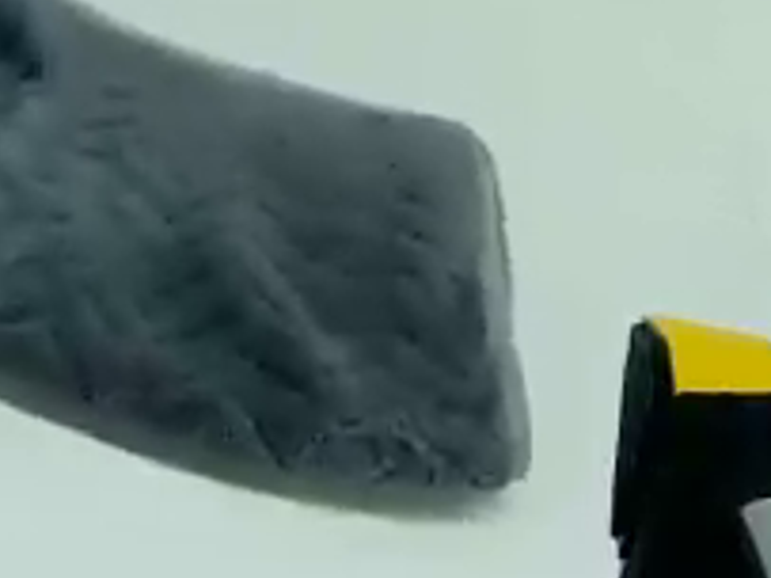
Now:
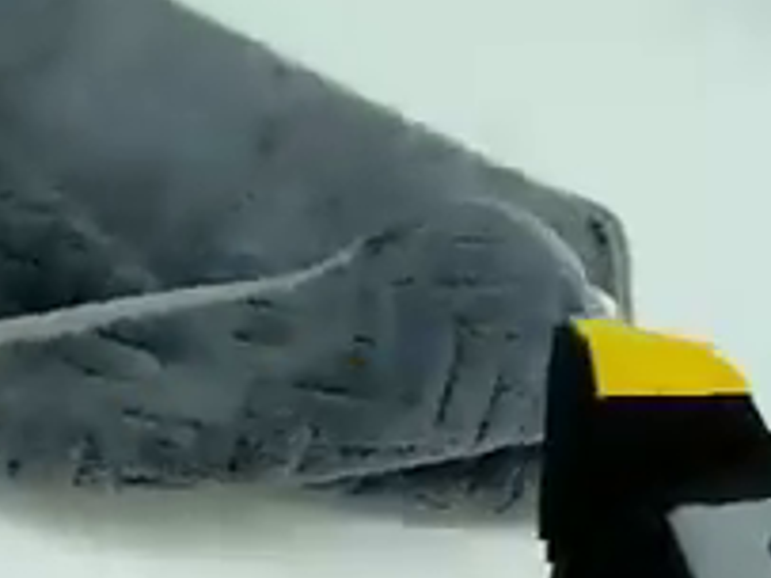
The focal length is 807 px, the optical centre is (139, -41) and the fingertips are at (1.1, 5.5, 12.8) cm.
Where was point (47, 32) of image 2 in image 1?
out of view
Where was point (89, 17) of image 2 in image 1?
out of view
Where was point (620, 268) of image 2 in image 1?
[500, 191]
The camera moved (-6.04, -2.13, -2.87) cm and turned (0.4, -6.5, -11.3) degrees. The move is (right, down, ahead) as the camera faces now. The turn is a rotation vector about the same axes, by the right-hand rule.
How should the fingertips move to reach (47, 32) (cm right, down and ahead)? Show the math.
In image 1: out of view, so can't triangulate
Estimated depth ~ 35.2 cm
Right of the camera = (x - centre x) * depth / focal length = (47 - 139) * 35.2 / 807 = -4.0 cm
Down from the camera = (y - centre y) * depth / focal length = (32 - (-41)) * 35.2 / 807 = 3.2 cm
Offset = (right, down, depth) - fingertips = (-4.0, 3.2, 35.2) - (1.1, 5.5, 12.8) = (-5.1, -2.3, 22.4) cm
Between the fingers? no
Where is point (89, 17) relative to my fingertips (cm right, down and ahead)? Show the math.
In image 1: out of view, so can't triangulate
Estimated depth ~ 37.2 cm
Right of the camera = (x - centre x) * depth / focal length = (89 - 139) * 37.2 / 807 = -2.3 cm
Down from the camera = (y - centre y) * depth / focal length = (17 - (-41)) * 37.2 / 807 = 2.7 cm
Offset = (right, down, depth) - fingertips = (-2.3, 2.7, 37.2) - (1.1, 5.5, 12.8) = (-3.4, -2.8, 24.4) cm
Between the fingers? no
